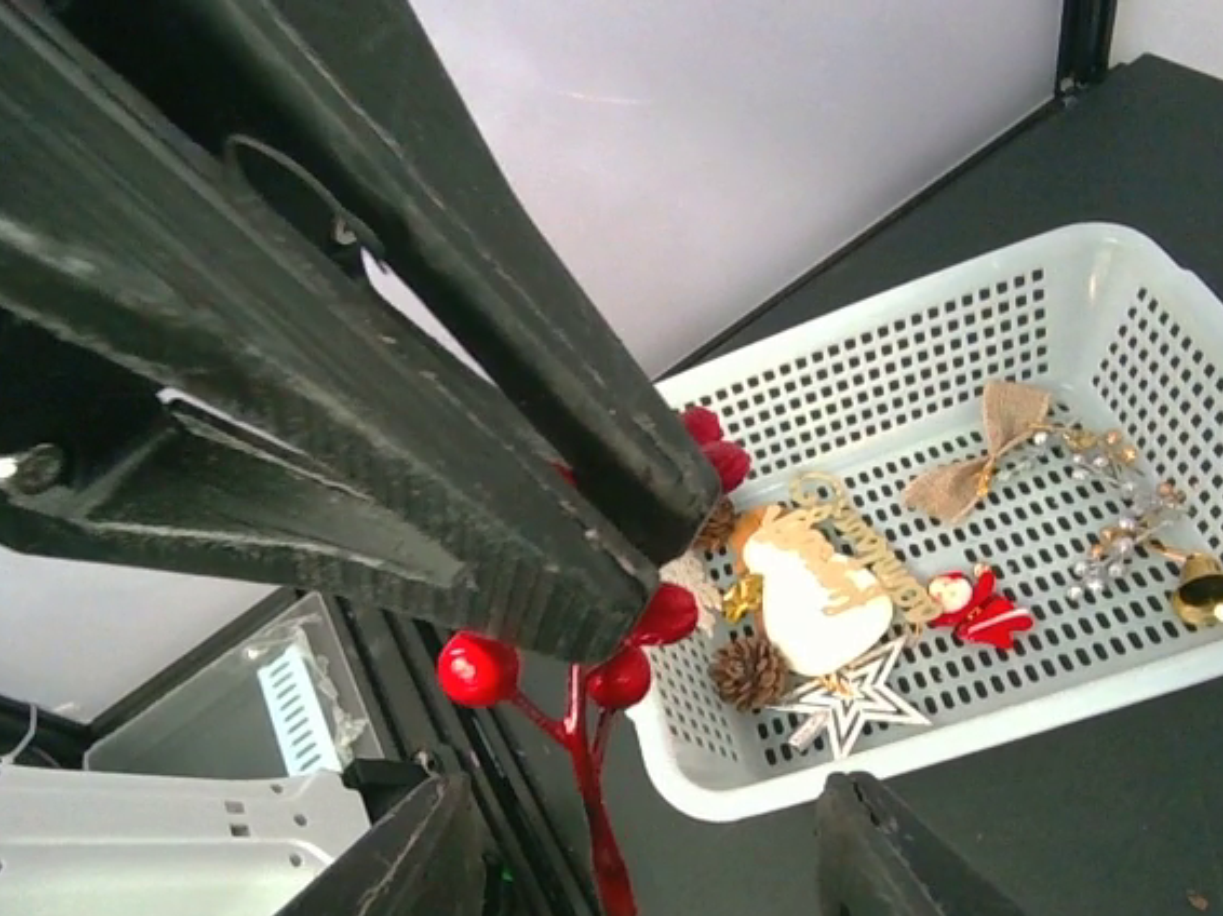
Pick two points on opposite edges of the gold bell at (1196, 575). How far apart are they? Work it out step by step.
Physical size: about 3.3 cm
Edges: (1175, 610), (1210, 555)
Size in the image = sqrt((1210 - 1175)^2 + (610 - 555)^2) = 65 px
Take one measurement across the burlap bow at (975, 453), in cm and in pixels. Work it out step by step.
Physical size: about 10.4 cm
Edges: (930, 513), (1029, 384)
Size in the image = sqrt((1029 - 930)^2 + (513 - 384)^2) = 163 px
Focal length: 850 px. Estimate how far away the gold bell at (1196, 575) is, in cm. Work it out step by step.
Depth = focal length * physical size / size in the image = 850 * 3.3 / 65 = 43.2 cm
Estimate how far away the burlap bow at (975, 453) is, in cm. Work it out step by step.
Depth = focal length * physical size / size in the image = 850 * 10.4 / 163 = 54.2 cm
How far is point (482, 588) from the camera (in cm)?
7.6
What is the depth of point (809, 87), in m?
0.62
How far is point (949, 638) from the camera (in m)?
0.49
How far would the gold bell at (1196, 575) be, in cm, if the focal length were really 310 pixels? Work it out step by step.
Depth = focal length * physical size / size in the image = 310 * 3.3 / 65 = 15.7 cm
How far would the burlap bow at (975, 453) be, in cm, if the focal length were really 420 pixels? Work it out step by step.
Depth = focal length * physical size / size in the image = 420 * 10.4 / 163 = 26.8 cm
